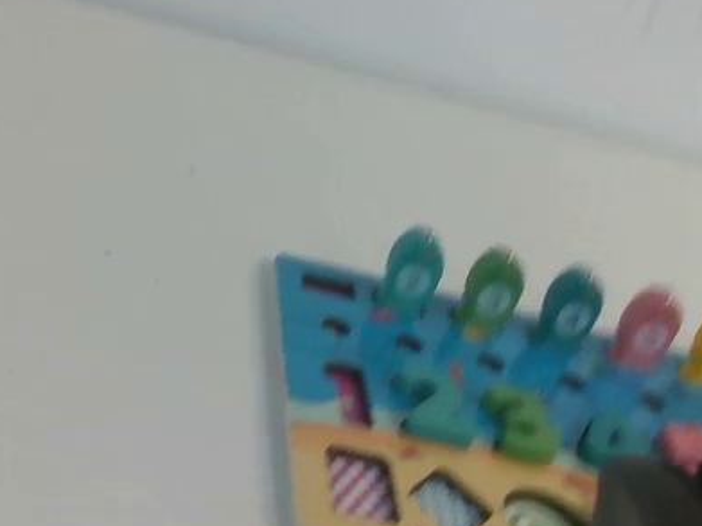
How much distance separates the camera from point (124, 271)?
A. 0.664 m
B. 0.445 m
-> B
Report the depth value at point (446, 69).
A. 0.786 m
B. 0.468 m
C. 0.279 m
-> A
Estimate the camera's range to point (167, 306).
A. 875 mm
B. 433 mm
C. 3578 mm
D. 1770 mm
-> B
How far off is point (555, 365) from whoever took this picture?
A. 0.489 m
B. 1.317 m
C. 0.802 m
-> A
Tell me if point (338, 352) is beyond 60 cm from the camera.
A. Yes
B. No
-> B
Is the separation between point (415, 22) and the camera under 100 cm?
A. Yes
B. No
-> A
